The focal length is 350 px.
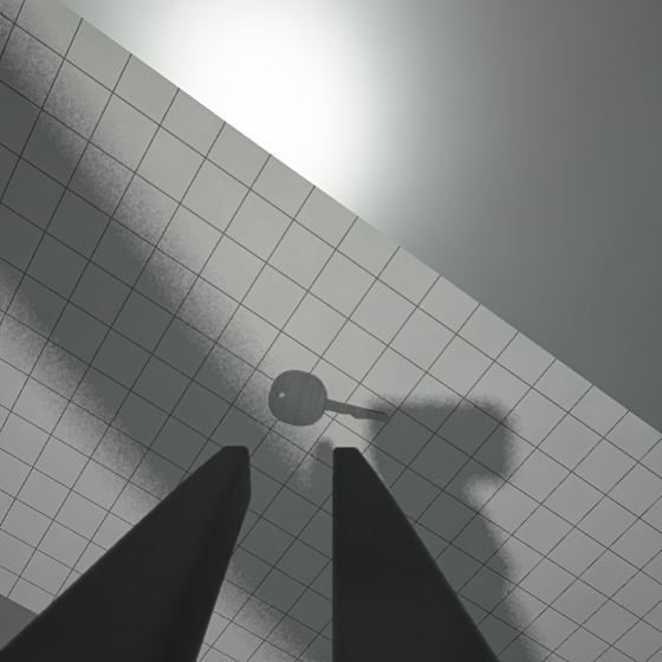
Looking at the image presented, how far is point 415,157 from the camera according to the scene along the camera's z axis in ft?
0.50

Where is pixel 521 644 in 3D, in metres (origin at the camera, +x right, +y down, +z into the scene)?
(0.109, 0.180, 0.200)

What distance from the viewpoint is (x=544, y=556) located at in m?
0.19

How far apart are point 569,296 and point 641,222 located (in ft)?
0.14

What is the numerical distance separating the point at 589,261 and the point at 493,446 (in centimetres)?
9.8

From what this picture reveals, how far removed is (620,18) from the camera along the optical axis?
5.53 inches

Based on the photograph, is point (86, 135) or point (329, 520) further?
point (329, 520)

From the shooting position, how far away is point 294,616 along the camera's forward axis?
0.20 metres

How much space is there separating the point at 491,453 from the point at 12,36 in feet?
0.93

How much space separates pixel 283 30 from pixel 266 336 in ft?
0.42

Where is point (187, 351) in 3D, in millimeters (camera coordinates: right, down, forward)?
(-70, 10, 171)

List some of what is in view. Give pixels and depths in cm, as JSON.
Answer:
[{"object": "key", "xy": [310, 401], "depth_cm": 17.1}]

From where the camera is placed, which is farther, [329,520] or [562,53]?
[329,520]

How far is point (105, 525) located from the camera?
0.19 meters

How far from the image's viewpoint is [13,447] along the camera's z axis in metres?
0.18

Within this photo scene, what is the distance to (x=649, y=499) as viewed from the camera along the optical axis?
180 millimetres

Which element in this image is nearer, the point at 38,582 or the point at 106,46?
the point at 106,46

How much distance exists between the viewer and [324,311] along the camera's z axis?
165 mm
